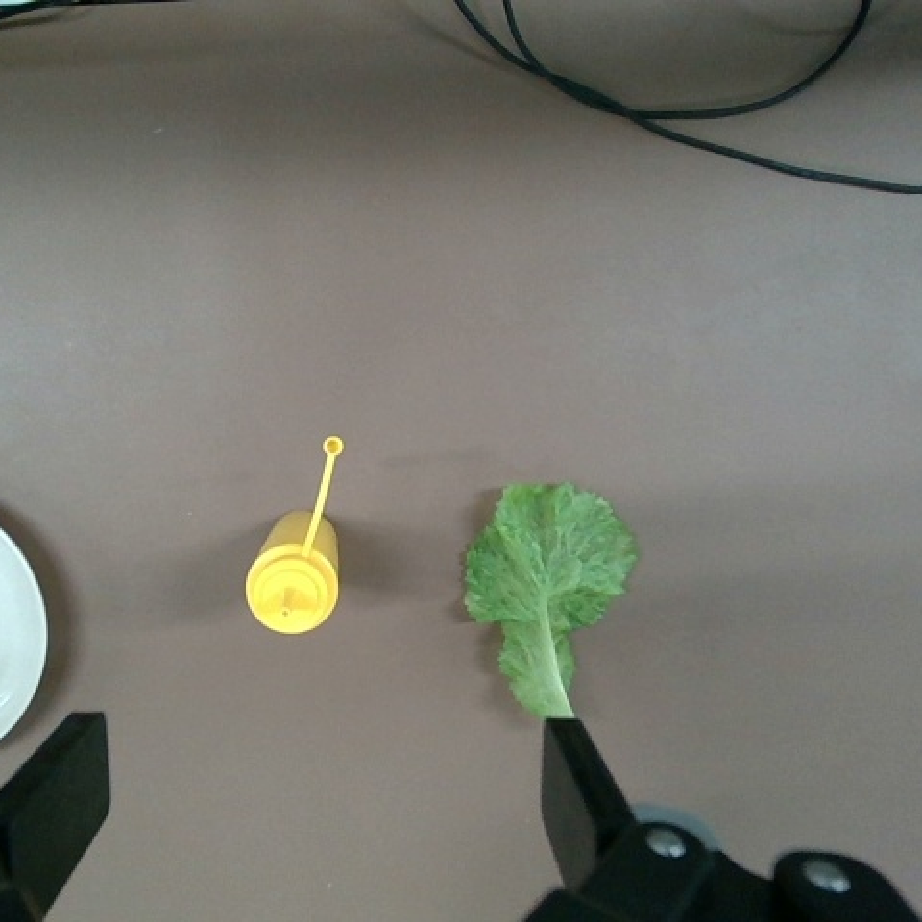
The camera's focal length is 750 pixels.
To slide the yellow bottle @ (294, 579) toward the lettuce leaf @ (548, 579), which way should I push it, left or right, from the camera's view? right
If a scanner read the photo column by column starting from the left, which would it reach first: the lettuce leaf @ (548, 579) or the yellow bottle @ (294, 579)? the yellow bottle
